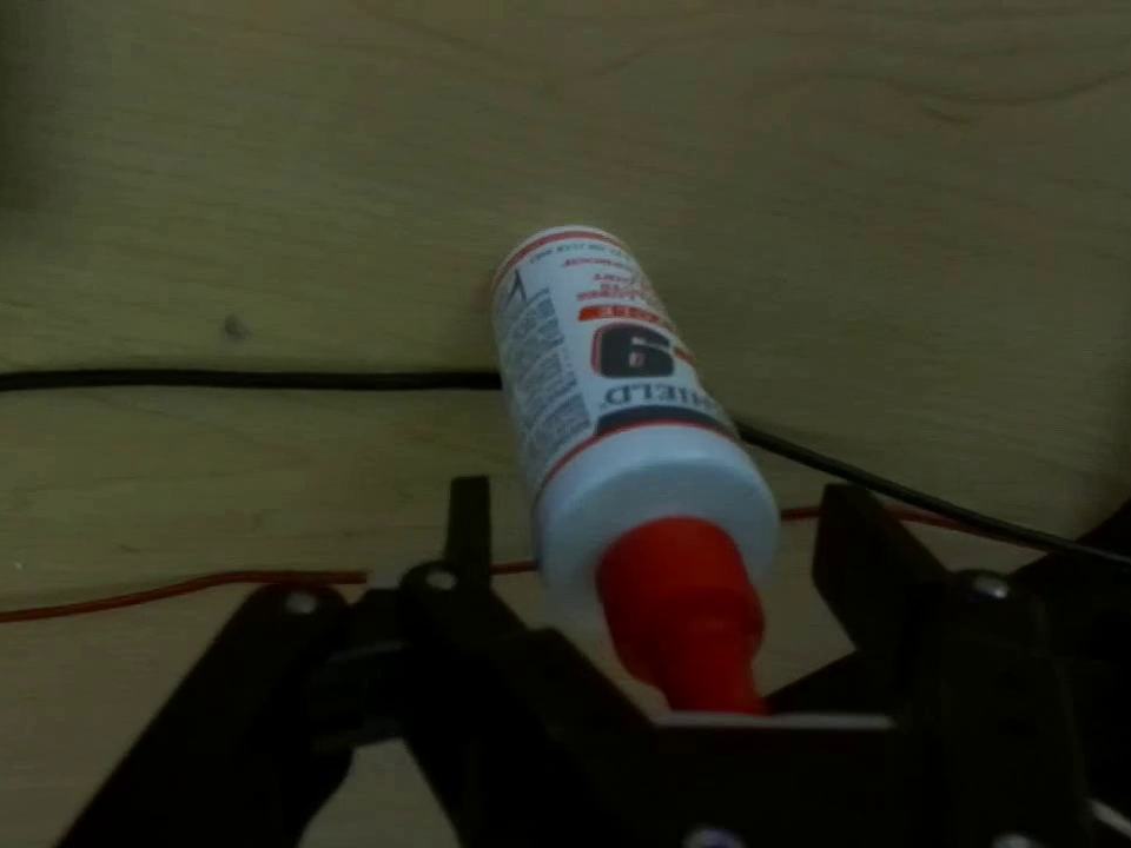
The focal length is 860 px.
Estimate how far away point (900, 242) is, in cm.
23.0
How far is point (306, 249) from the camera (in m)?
0.21
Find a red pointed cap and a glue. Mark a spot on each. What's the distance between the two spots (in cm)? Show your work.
Red pointed cap: at (678, 593), depth ≈ 13.1 cm
Glue: at (656, 516), depth ≈ 14.1 cm
Difference across the image ≈ 1.1 cm
Depth difference = 14.1 - 13.1 = 1.0 cm
Straight-line distance = sqrt(difference across the image^2 + depth difference^2) = sqrt(1.1^2 + 1.0^2) = 1.5 cm
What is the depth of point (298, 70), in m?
0.19
